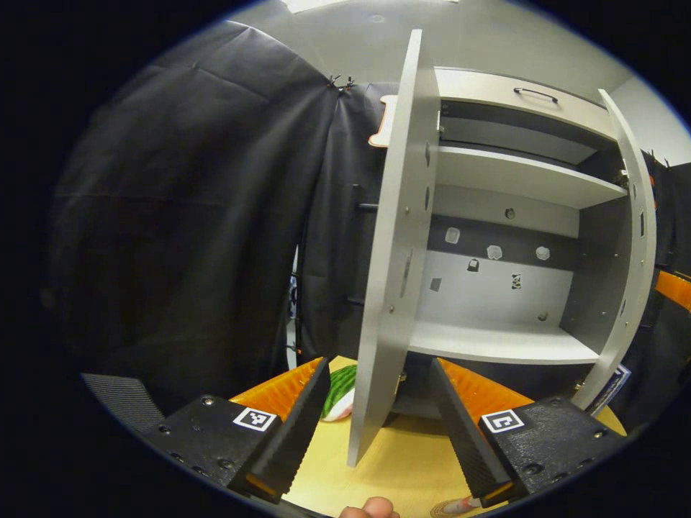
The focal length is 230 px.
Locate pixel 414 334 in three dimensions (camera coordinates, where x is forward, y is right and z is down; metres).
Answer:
(0.445, 0.140, 0.183)

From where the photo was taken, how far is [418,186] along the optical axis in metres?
0.223

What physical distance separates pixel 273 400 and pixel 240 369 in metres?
0.714

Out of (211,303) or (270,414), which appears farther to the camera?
(211,303)

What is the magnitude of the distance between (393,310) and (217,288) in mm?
525

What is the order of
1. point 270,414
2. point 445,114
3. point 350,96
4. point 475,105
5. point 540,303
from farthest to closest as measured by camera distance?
point 350,96 → point 540,303 → point 445,114 → point 475,105 → point 270,414

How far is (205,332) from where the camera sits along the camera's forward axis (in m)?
0.516

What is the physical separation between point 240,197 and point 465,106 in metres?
0.624

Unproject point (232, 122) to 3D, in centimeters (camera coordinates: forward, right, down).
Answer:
(46.7, -33.1, -41.4)

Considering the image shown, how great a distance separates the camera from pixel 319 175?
0.819 meters

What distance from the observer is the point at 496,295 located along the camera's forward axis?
0.573 meters

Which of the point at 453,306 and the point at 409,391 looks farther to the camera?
the point at 453,306

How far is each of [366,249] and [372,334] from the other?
65.0 centimetres

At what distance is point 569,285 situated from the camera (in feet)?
1.476

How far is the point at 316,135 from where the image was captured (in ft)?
2.484

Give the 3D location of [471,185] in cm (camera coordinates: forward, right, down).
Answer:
(56.1, 35.2, -24.7)

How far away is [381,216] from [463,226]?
0.560 metres

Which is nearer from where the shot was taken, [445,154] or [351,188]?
[445,154]

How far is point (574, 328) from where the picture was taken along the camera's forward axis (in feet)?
1.191

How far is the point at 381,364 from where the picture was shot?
20.1 cm

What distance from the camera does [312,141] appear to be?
753mm

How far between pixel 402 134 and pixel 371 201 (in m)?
0.646

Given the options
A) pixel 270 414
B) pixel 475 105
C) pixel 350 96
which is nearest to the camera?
pixel 270 414
